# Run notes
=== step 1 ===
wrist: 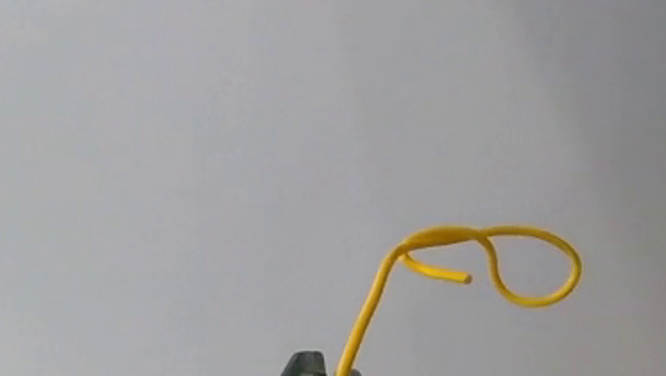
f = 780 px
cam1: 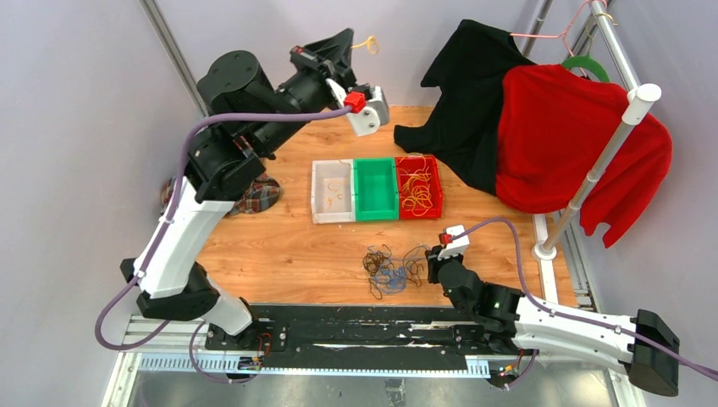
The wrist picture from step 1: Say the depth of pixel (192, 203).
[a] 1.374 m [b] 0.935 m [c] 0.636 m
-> [c]
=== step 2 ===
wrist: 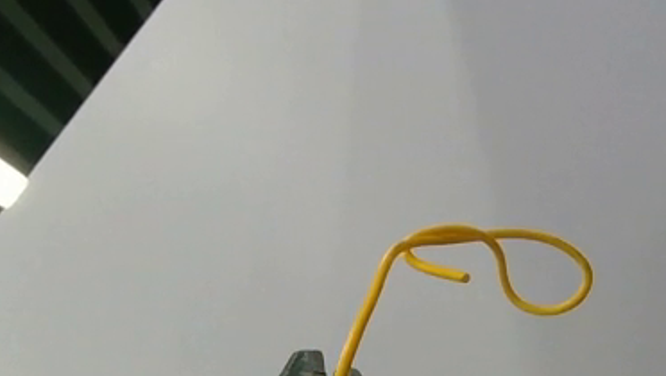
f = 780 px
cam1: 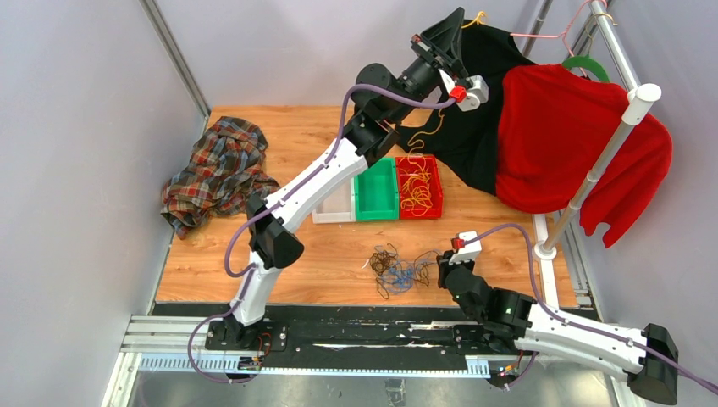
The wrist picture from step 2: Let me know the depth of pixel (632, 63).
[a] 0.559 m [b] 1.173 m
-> [a]
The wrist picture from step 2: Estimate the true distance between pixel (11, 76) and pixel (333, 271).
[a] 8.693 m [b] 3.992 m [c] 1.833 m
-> [c]
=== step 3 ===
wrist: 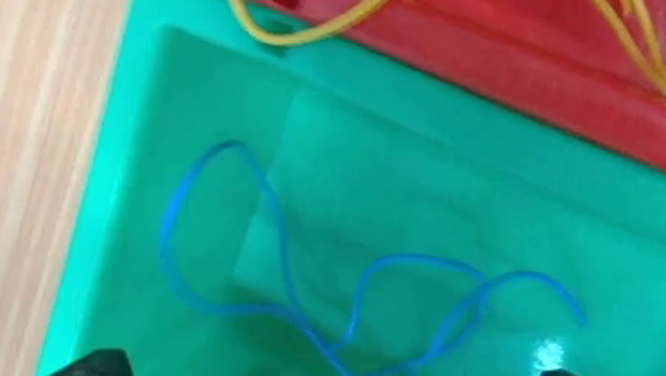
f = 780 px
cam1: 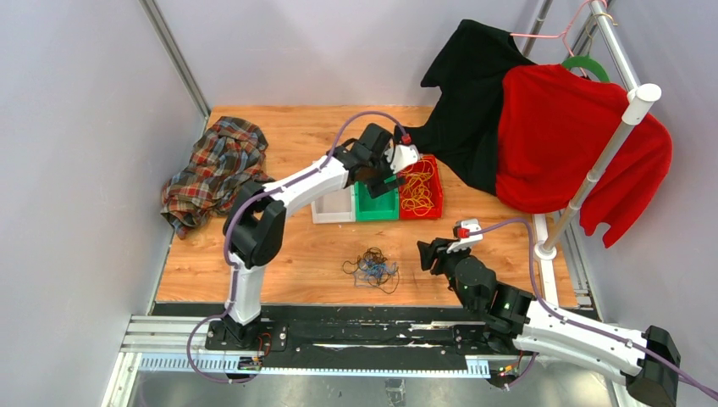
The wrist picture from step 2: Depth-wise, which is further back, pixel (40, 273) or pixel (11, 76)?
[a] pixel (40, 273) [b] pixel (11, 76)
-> [b]
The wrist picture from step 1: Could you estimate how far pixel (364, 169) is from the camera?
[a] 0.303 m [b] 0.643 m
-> [b]
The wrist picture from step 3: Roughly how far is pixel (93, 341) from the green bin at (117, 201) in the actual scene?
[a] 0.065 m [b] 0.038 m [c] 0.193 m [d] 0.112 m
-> [b]
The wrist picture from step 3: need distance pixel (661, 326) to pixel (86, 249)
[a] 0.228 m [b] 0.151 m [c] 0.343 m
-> [b]
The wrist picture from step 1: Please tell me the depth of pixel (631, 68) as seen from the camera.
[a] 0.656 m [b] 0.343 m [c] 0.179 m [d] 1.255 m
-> [a]
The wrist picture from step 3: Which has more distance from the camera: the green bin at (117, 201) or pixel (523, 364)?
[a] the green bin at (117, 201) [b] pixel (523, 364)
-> [b]
